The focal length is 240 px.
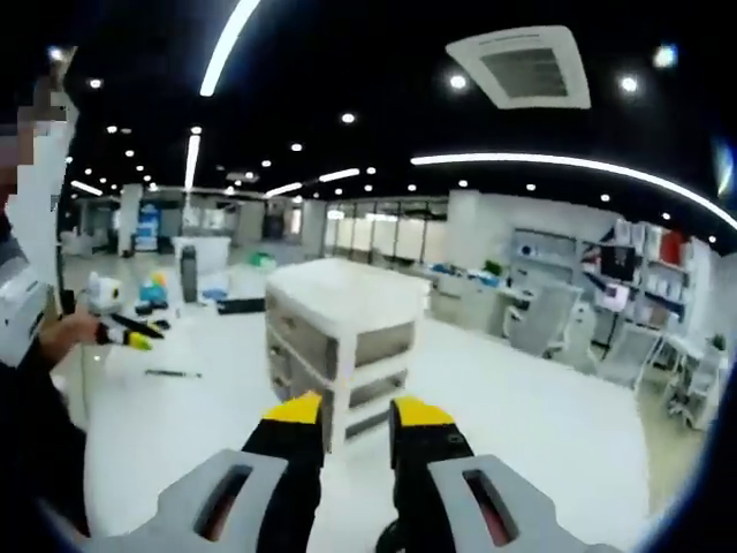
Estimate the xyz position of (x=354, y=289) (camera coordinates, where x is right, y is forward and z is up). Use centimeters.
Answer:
(-1.0, 31.9, -0.6)

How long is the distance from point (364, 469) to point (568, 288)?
68.17 inches

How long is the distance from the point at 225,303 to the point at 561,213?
531.5cm

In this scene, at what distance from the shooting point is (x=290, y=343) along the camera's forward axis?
1.118 ft

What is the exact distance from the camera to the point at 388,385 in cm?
34.9

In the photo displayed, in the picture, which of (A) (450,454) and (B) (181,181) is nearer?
(A) (450,454)

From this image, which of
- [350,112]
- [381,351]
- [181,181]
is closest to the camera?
[381,351]

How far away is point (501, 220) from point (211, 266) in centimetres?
511.7

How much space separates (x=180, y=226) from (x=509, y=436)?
6782 mm

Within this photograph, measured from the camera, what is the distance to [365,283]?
1.119 ft

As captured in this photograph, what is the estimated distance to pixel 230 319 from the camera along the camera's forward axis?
75.2 centimetres

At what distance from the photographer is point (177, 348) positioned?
0.492 m

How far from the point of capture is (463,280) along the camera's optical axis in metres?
2.675

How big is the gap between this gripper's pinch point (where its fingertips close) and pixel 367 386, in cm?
21.4

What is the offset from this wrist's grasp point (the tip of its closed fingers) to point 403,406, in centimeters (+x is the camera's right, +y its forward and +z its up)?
(0.7, -3.1, 0.3)

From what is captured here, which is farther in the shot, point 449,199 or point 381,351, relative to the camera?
point 449,199

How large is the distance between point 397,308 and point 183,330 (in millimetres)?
667

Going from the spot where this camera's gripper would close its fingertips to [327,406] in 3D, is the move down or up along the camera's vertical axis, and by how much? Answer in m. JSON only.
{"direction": "down", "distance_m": 0.096}

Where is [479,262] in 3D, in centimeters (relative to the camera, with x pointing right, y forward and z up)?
(254.0, 481.7, 50.3)

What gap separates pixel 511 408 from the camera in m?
0.428

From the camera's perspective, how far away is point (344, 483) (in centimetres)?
25.1

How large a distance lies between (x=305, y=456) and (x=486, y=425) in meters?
0.472

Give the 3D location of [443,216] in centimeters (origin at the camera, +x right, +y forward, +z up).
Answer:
(188.2, 521.6, 158.9)

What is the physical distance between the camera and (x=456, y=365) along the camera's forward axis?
63.7cm

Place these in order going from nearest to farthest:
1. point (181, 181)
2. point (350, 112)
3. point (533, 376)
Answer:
point (533, 376) → point (350, 112) → point (181, 181)

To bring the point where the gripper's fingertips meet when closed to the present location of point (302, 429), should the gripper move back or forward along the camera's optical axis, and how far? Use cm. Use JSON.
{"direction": "back", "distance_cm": 5.3}

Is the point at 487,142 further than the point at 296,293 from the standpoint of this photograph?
Yes
